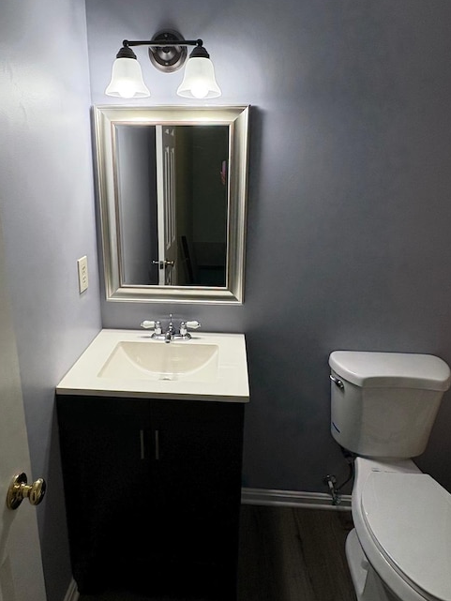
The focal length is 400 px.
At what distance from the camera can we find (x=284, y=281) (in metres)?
1.64

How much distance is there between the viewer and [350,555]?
173 cm

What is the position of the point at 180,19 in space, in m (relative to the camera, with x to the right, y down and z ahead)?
(-0.16, -1.01, 1.34)

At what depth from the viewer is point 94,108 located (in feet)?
4.73

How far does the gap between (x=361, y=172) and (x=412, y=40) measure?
0.47 m

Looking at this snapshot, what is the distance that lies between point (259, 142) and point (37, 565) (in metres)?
1.41

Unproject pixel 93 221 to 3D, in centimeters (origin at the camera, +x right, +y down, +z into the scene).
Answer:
(-53, -32, 156)

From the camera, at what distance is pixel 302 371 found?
176 centimetres

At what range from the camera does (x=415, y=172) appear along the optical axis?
4.88 ft

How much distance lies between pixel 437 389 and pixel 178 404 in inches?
38.2

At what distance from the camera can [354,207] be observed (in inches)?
60.5

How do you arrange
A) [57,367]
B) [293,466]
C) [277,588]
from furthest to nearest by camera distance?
1. [293,466]
2. [277,588]
3. [57,367]

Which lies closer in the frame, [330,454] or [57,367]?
[57,367]

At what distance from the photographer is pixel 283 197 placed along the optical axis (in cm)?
154

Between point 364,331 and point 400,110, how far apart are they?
0.86 meters

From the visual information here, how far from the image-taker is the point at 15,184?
0.96 metres

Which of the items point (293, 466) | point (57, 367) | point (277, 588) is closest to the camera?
point (57, 367)

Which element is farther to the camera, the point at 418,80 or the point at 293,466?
the point at 293,466

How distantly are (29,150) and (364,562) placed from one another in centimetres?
183

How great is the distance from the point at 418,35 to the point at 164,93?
92 cm

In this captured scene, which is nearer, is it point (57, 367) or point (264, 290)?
point (57, 367)

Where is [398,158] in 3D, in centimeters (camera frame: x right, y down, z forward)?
(64, -53, 148)

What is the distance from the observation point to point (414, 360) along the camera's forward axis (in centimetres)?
165
